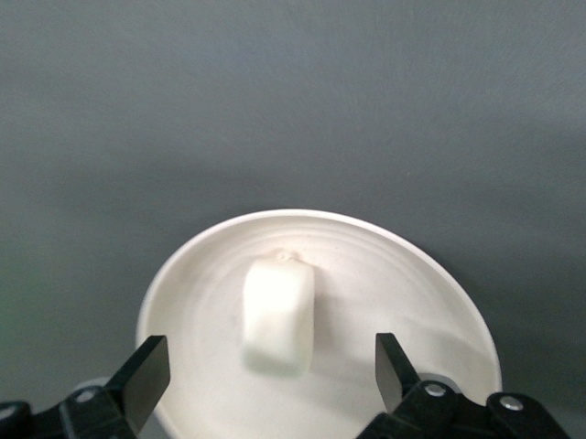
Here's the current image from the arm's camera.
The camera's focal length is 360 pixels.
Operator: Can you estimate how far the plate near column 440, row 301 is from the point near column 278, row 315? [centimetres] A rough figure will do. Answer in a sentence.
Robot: A string stretched from the point near column 278, row 315 to the plate near column 440, row 301 would measure 9 centimeters.
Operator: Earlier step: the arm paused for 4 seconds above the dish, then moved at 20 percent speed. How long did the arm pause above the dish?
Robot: 4 seconds
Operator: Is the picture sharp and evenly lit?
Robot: No, it looks a bit soft, and the dish is bright while the grey background is dim.
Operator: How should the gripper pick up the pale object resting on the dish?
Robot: Close the jaws gently on its long sides and lift it straight up, in case it is soft.
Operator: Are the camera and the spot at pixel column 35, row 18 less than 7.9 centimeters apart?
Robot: No.
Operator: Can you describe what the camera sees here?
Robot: A round white dish sits on a plain grey surface with a pale, blocky object resting in it. Two black gripper fingers reach in from the bottom corners of the view.
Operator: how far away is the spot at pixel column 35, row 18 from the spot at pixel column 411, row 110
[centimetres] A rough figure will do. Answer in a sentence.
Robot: Measured in 3D, the distance from the spot at pixel column 411, row 110 to the spot at pixel column 35, row 18 is 21 centimeters.
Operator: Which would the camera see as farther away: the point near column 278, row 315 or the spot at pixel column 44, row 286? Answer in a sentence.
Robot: Of the pair the point near column 278, row 315 and the spot at pixel column 44, row 286, the one farther out is the spot at pixel column 44, row 286.
